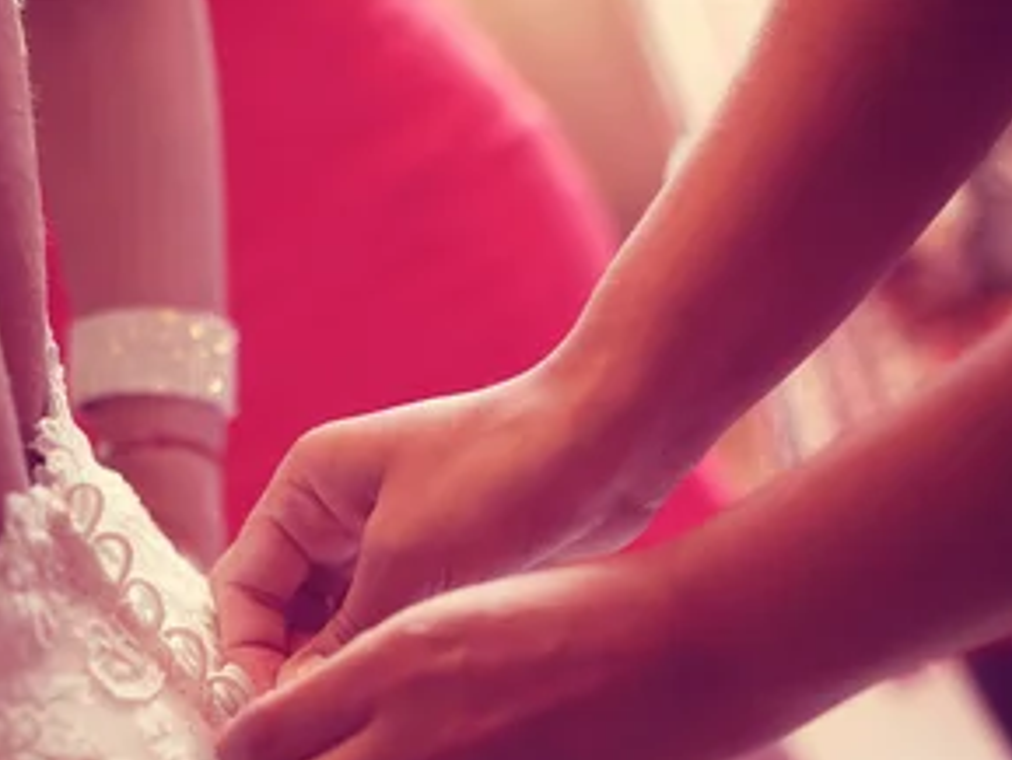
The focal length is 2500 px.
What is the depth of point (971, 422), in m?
0.59
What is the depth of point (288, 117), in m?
1.08
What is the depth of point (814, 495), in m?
0.60
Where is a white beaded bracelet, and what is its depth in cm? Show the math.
Location: (155, 358)
Opposite edges: (71, 351), (236, 362)
Size in pixels = √((236 − 71)² + (362 − 351)²) = 165 px
Real size ≈ 6.0 cm
Depth = focal length × real size / size in pixels = 2500 × 6.0 / 165 = 90.9 cm
